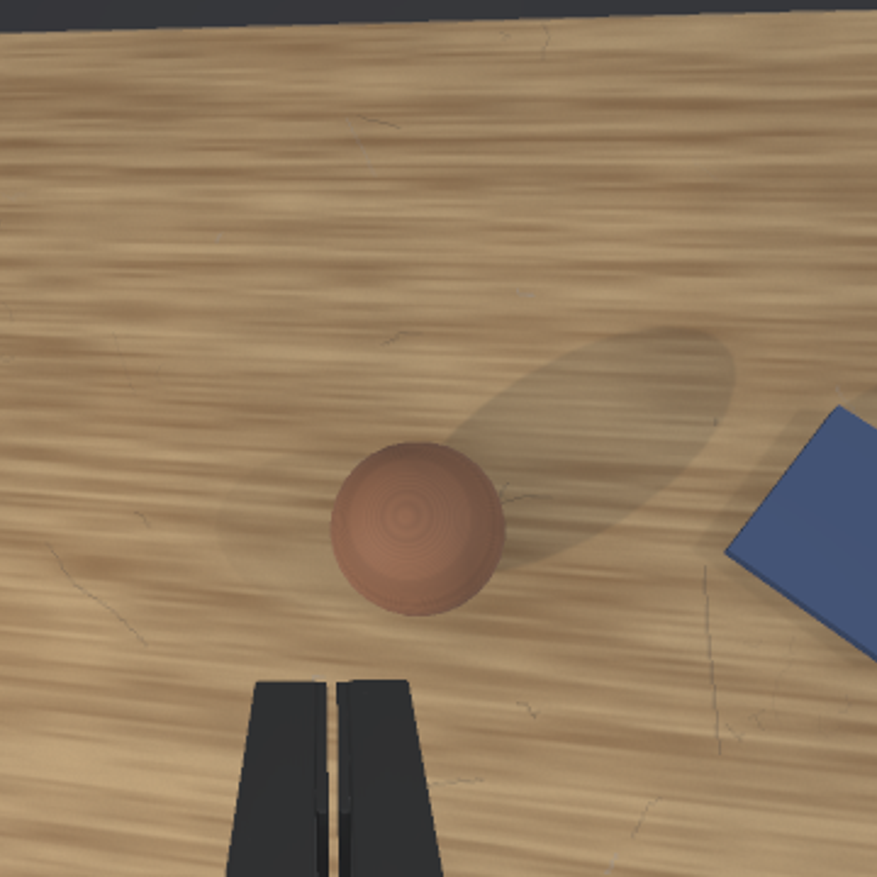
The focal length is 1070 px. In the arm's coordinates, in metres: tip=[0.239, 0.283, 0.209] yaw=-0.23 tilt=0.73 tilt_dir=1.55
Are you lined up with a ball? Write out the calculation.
Ball: at (417, 529)
Where the gripper would land if it went straight down: (451, 713)
Offset right in the picture ≈ -0.003 m
Offset up in the picture ≈ 0.042 m
Picture right, in the arm's axes = (cos(yaw), sin(yaw)) = (cos(-0.23), sin(-0.23)) = (0.974, -0.228)
Picture up, in the arm's axes = (-sin(yaw), cos(yaw)) = (0.228, 0.974)
Move = offset right × picture right + offset up × picture up = -0.003 × (0.974, -0.228) + 0.042 × (0.228, 0.974) = (0.007, 0.042) m
Target = tip + move = (0.239, 0.283) + (0.007, 0.042) = (0.246, 0.325) m
Length of the move = √(0.007² + 0.042²) = 0.043 m
Lined up (within 0.02 m)? 0.043 ≥ 0.02, so no
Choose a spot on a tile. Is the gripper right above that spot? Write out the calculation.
Tile: at (866, 537)
Where the gripper would land if it went straight down: (451, 713)
Offset right in the picture ≈ 0.101 m
Offset up in the picture ≈ 0.040 m
Picture right, in the arm's axes = (cos(yaw), sin(yaw)) = (cos(-0.23), sin(-0.23)) = (0.974, -0.228)
Picture up, in the arm's axes = (-sin(yaw), cos(yaw)) = (0.228, 0.974)
Move = offset right × picture right + offset up × picture up = 0.101 × (0.974, -0.228) + 0.040 × (0.228, 0.974) = (0.107, 0.016) m
Target = tip + move = (0.239, 0.283) + (0.107, 0.016) = (0.346, 0.299) m
Length of the move = √(0.107² + 0.016²) = 0.108 m
Lined up (within 0.02 m)? 0.108 ≥ 0.02, so no
